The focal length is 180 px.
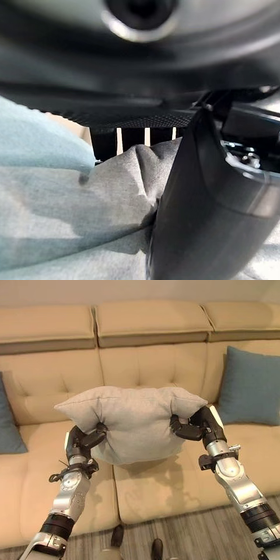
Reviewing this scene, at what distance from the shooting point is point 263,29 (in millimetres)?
43

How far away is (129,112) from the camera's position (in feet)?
0.24

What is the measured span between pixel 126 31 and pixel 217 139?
42mm

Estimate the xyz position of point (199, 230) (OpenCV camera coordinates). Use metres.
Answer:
(0.024, 0.037, 0.069)

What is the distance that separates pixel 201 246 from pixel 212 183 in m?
0.03

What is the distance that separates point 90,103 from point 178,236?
68mm

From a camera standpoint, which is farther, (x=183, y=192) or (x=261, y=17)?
(x=183, y=192)

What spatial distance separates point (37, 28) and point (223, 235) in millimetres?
87

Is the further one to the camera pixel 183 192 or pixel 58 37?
pixel 183 192

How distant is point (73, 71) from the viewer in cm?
5.4

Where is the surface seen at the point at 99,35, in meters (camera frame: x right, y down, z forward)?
(-0.010, -0.026, 0.047)

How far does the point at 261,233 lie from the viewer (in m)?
0.06

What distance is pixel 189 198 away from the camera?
0.07m

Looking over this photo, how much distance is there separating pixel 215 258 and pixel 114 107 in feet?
0.24

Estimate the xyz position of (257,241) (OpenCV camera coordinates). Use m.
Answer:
(0.046, 0.040, 0.064)

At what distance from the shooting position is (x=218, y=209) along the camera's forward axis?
0.06 meters

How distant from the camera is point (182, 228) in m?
0.08

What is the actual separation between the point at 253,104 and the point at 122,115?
0.05 meters

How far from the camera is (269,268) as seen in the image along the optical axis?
87 millimetres

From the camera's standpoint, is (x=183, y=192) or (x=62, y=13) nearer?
(x=62, y=13)

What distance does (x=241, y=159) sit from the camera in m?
0.06
